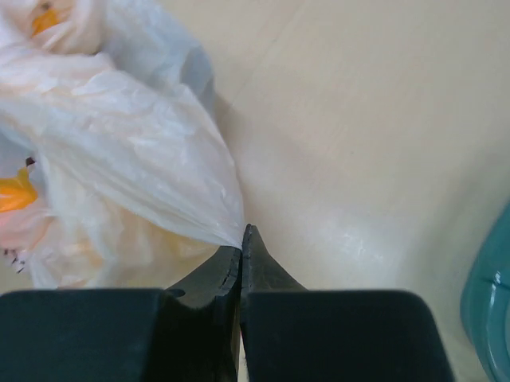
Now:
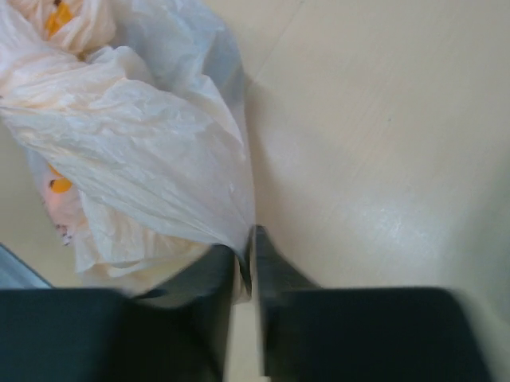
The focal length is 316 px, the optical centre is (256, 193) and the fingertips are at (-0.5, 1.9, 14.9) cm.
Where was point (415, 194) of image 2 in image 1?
[374, 220]
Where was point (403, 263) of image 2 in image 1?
[364, 285]
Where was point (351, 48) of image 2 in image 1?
[323, 77]
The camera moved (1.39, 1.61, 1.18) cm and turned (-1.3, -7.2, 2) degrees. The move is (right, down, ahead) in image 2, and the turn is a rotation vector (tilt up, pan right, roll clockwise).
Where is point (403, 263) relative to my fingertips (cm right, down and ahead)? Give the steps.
In image 1: (364, 285)
Lens distortion: small, but the point shifts too little to triangulate reliably
Depth by eye ~ 28.7 cm
Right of the camera ~ 13.5 cm
Down from the camera ~ 6.4 cm
From the fingertips = (right, down, depth) - fingertips = (13.5, 6.4, 28.7) - (-0.5, 1.9, 14.9) = (14.0, 4.5, 13.8) cm
Would the fingertips close on that exact spot? no
